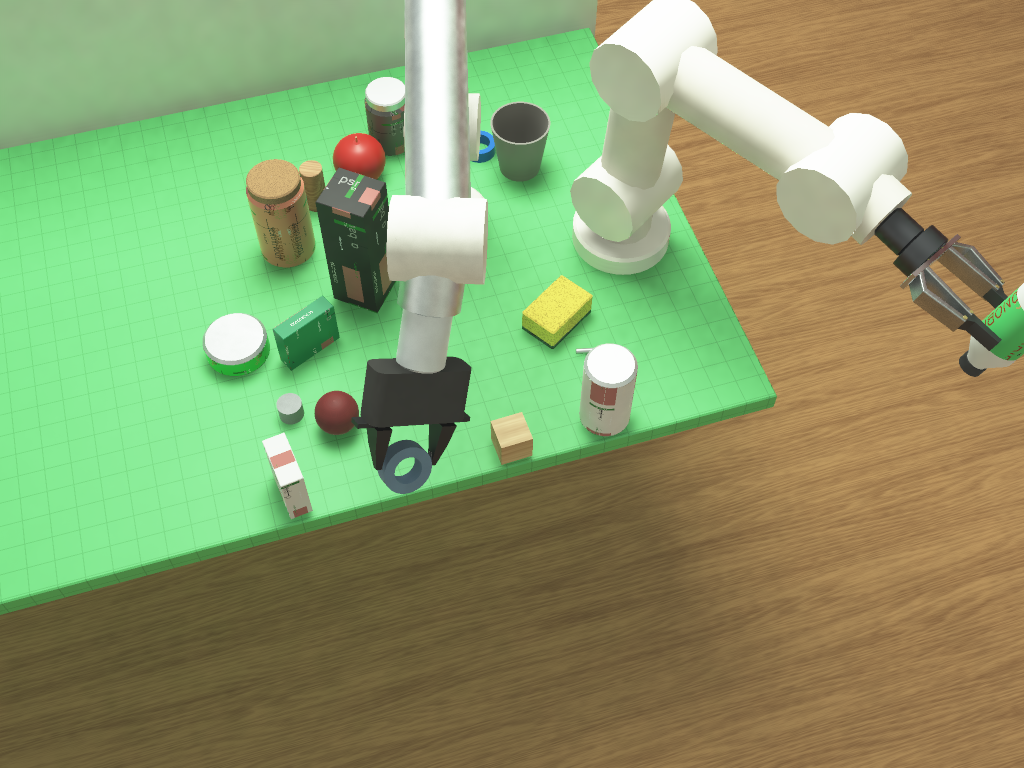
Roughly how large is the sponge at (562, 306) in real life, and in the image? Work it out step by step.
True size ≈ 9.3 cm
Endpoints: (532, 335), (581, 288)
Size in the image = sqrt((581 - 532)^2 + (335 - 288)^2) = 68 px
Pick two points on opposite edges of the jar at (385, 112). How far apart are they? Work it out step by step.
True size ≈ 10.8 cm
Endpoints: (385, 77), (385, 151)
Size in the image = 151 - 77 = 74 px
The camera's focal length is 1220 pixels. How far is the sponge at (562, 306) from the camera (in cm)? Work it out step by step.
Distance = focal length * true size / size in the image = 1220 * 9.3 / 68 = 166.9 cm
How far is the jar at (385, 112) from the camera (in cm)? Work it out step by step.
Distance = focal length * true size / size in the image = 1220 * 10.8 / 74 = 178.1 cm
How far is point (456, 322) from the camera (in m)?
1.671
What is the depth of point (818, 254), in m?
2.581
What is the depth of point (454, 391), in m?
1.281
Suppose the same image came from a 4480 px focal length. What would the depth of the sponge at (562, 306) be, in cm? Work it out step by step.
Distance = focal length * true size / size in the image = 4480 * 9.3 / 68 = 612.7 cm
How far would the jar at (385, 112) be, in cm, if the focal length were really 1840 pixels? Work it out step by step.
Distance = focal length * true size / size in the image = 1840 * 10.8 / 74 = 268.5 cm
